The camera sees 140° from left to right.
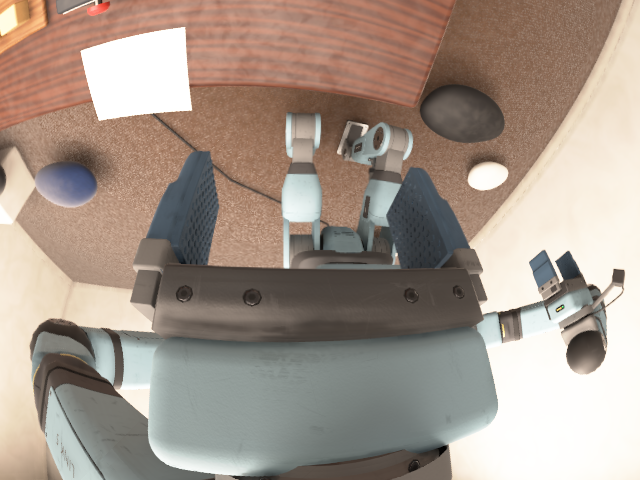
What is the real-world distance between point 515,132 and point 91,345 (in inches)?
85.27

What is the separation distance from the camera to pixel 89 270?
2382 mm

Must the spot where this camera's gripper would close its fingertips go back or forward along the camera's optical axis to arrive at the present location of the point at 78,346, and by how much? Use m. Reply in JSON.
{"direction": "forward", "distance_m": 0.051}

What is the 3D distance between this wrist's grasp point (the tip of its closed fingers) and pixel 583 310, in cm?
44.7

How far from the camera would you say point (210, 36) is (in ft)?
1.22

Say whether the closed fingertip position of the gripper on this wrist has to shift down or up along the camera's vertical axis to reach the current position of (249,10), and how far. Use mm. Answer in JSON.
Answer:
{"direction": "up", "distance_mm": 400}

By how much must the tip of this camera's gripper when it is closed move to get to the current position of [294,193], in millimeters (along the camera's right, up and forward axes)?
(-78, 124, 713)

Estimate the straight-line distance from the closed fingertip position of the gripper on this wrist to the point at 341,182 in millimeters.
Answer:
1598

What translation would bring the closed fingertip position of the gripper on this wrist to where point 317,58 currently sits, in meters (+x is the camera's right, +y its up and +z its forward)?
(0.000, 0.340, 0.312)

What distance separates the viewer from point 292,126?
80.8 cm

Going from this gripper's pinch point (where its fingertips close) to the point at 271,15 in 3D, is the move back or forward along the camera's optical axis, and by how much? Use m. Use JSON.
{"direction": "forward", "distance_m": 0.228}

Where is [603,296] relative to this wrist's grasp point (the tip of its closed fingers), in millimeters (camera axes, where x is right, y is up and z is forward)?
(442, -114, 95)

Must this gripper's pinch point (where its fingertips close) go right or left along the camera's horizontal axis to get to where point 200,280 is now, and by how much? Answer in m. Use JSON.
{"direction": "left", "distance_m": 0.026}

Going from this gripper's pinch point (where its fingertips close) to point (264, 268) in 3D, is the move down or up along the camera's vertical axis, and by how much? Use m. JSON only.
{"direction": "down", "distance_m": 0.035}

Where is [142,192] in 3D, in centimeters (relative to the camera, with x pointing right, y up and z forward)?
(-127.9, 34.2, 156.2)

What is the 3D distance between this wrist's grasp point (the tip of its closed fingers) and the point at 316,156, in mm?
1446

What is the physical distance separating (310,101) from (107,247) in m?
2.40

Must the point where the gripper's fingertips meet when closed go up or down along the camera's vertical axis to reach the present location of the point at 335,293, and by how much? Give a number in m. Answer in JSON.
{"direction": "down", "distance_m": 0.041}

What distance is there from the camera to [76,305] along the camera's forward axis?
8.017 ft

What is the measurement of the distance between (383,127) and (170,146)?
47.69 inches
